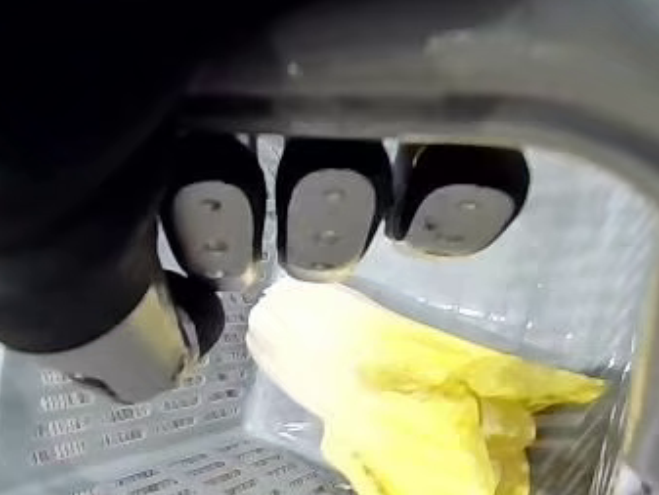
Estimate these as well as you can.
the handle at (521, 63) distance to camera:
6 cm
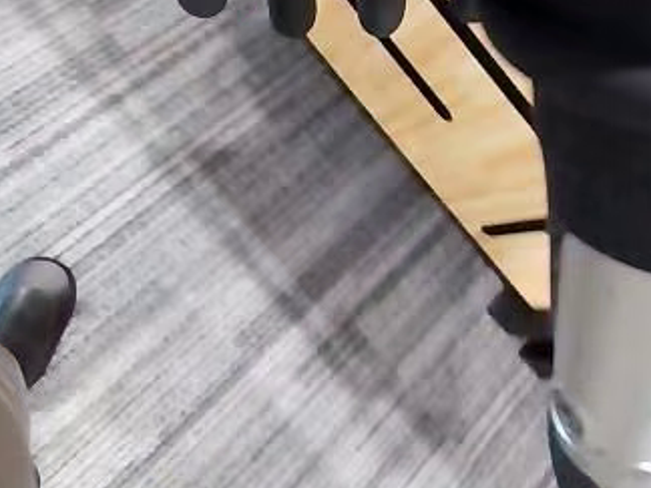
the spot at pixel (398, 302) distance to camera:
69 cm
